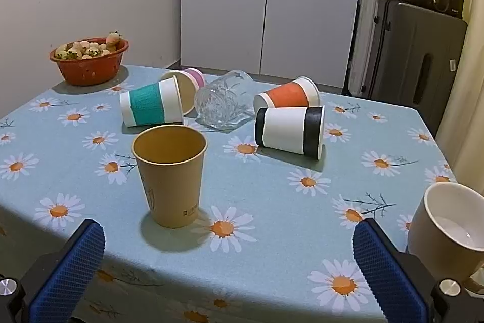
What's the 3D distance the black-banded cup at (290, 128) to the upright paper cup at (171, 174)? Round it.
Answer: That's roughly 20 centimetres.
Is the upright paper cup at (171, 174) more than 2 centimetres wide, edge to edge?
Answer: yes
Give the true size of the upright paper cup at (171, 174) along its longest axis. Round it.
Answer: 10 centimetres, roughly.
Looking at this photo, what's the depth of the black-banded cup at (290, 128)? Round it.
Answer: I'd estimate 40 centimetres.
